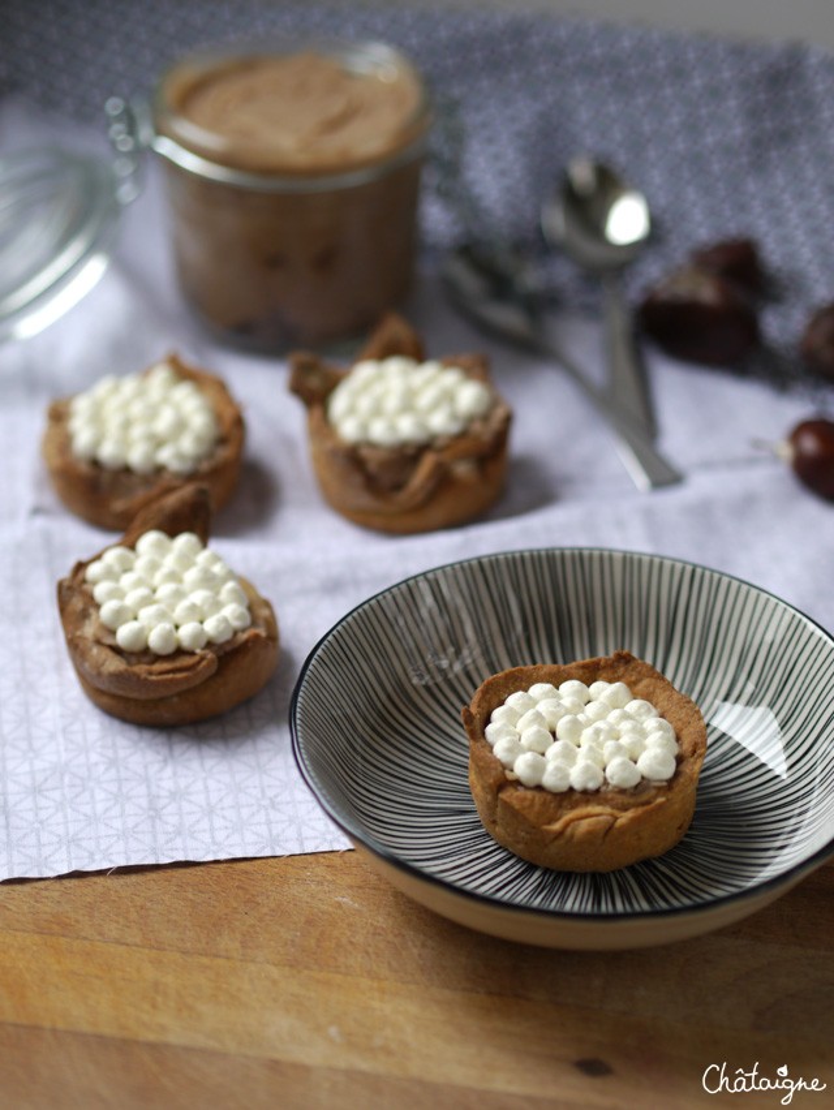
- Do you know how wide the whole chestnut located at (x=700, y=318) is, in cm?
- 3.4 centimetres.
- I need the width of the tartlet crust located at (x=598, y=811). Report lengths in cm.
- 6.0 centimetres.
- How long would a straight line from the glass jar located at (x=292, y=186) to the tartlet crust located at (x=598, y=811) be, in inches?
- 10.5 inches.
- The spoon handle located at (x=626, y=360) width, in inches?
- 0.5 inches.
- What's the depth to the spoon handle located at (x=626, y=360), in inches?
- 29.3 inches.
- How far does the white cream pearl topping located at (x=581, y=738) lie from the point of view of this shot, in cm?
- 54.8 centimetres.
